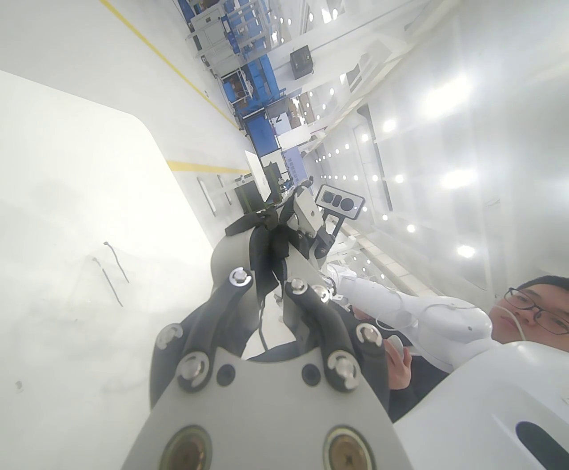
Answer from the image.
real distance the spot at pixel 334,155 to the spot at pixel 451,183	3.6 meters
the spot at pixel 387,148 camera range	5.1 meters
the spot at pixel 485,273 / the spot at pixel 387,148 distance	3.4 meters
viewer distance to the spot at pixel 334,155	6.7 meters
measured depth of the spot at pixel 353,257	6.5 meters
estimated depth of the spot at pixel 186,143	2.3 meters
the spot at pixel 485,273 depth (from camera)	3.8 meters
